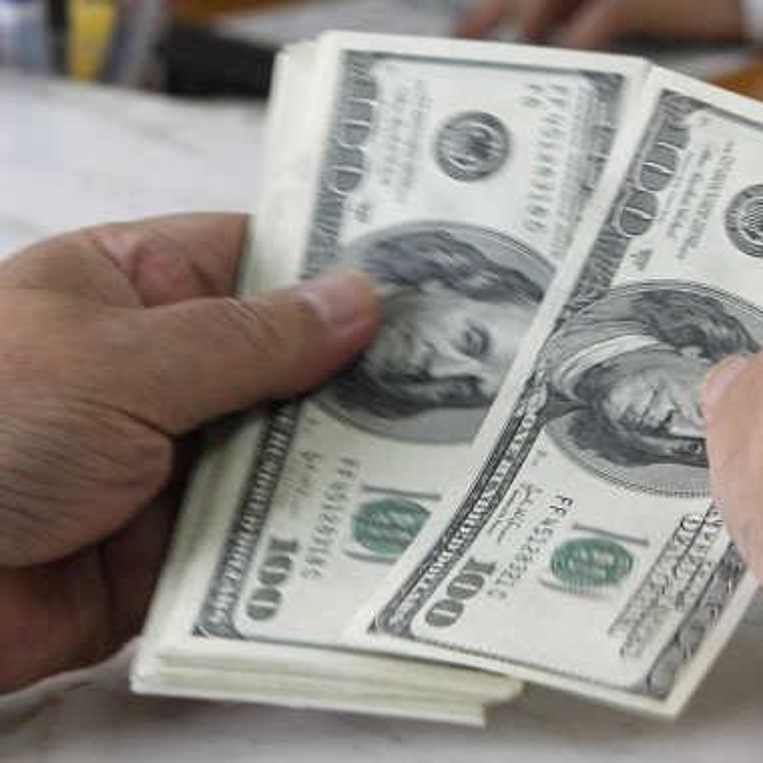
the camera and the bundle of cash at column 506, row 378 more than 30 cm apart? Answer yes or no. Yes
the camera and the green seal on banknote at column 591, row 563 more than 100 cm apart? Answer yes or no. No
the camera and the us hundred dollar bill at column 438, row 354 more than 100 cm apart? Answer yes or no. No
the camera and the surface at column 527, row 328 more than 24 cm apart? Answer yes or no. Yes
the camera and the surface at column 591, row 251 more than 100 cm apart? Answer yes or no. No
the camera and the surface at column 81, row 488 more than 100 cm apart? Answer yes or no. No
